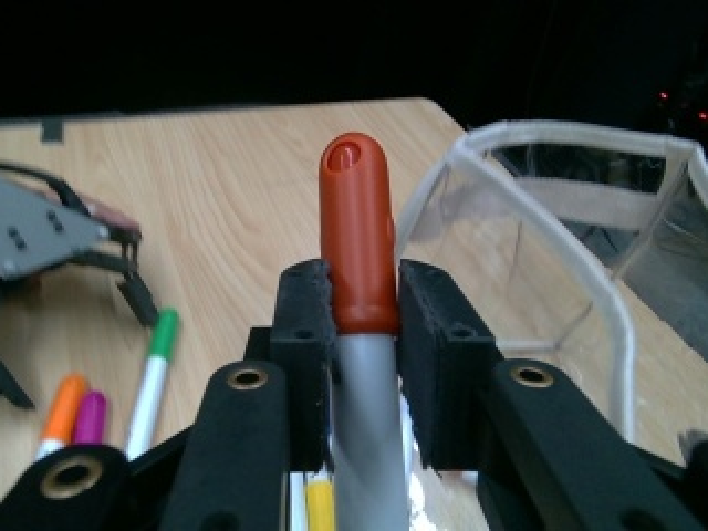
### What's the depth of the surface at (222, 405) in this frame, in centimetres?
6.3cm

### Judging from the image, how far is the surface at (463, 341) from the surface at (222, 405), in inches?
1.5in

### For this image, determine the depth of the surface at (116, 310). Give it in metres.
0.364m

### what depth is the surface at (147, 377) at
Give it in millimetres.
318mm

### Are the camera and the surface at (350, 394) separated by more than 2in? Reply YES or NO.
YES

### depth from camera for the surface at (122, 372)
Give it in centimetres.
33.1cm

